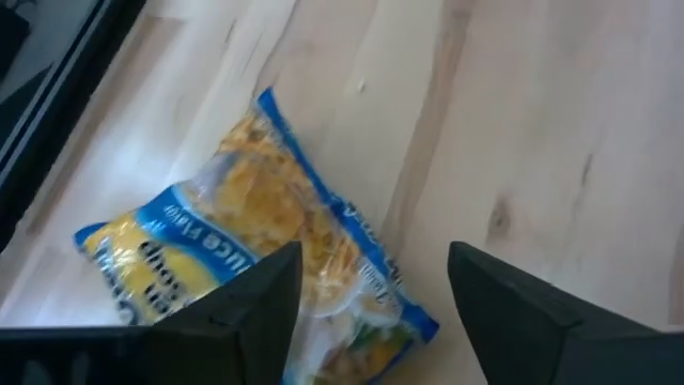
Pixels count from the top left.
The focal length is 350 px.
The blue Maruchan packet @ 257,246 appears at a camera distance of 14.1 centimetres.
Straight-line distance, point 499,266 to the blue Maruchan packet @ 257,246: 9.3 centimetres.
The distance from the camera to point 146,58 comes out to 23.9 centimetres.
The z-distance from the camera to point 402,236 is 15.5 centimetres.
Of point 635,137 and point 82,70, the one with the larger depth is point 82,70.
Point 109,227 sits 15.2 centimetres from the camera.
The vector from point 109,227 to point 155,306 has a length of 4.4 centimetres.
In terms of distance to the camera, between point 155,306 and point 499,266 the larger belongs to point 155,306.
